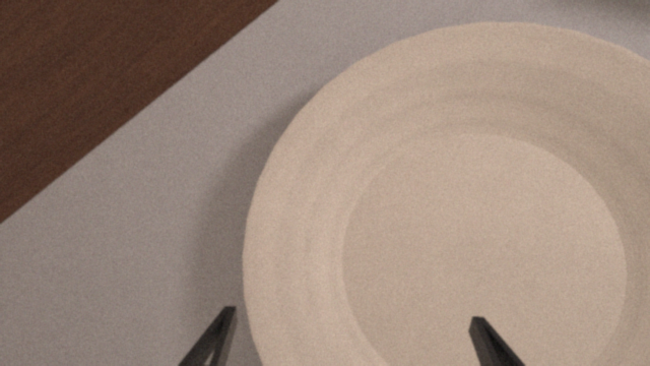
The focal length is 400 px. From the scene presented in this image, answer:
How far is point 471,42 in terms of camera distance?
208mm

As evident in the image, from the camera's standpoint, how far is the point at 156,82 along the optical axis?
4.076 feet

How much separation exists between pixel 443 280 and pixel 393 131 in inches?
3.43

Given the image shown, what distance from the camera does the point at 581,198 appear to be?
209mm

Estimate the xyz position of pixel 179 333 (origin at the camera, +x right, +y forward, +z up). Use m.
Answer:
(-0.095, 0.262, -0.098)

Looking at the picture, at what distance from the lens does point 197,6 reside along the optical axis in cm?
122.4

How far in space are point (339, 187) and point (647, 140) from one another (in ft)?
0.51

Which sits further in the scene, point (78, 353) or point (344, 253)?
point (78, 353)

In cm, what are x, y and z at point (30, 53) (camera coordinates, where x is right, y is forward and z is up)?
(-99.6, 136.3, 43.9)

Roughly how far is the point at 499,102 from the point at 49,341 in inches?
13.19

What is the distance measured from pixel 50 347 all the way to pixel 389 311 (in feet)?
0.79

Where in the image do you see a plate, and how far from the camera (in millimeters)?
(460, 206), 222 millimeters

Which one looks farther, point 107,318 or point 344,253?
point 107,318

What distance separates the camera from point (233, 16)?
3.917 ft

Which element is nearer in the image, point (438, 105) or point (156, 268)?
point (438, 105)

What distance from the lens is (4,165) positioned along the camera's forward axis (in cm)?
136.4

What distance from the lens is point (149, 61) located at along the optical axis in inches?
49.31

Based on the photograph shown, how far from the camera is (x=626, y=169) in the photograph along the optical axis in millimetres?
200
